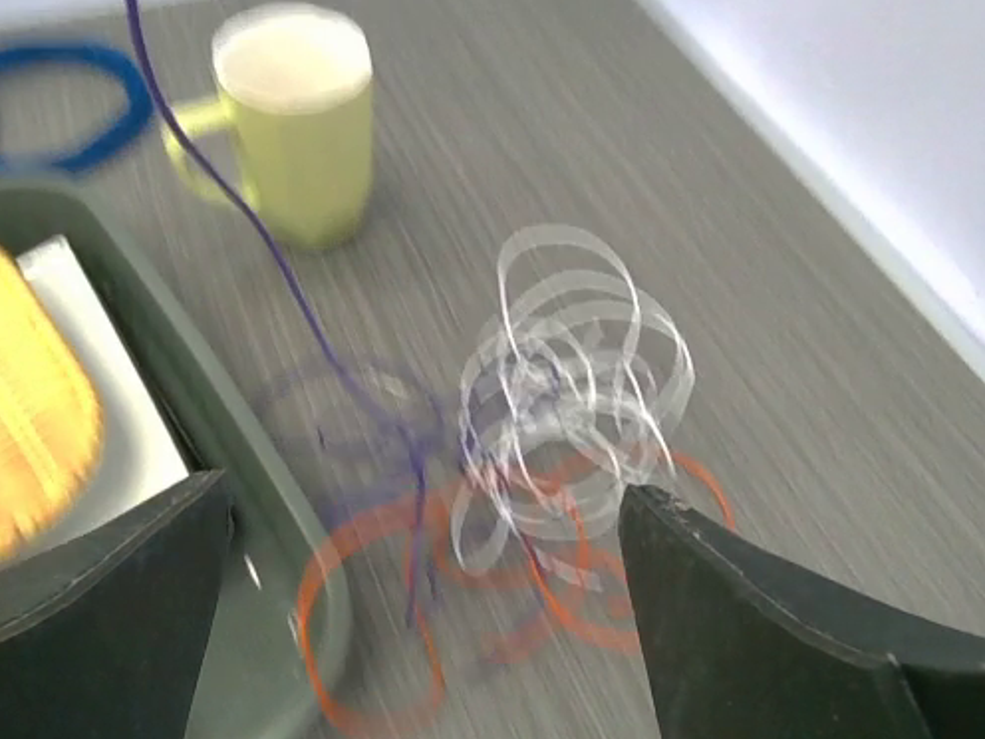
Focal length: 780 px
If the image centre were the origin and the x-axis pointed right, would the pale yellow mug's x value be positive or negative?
negative
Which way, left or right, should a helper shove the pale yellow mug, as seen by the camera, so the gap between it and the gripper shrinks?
right
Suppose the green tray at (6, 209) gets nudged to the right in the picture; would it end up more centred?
yes
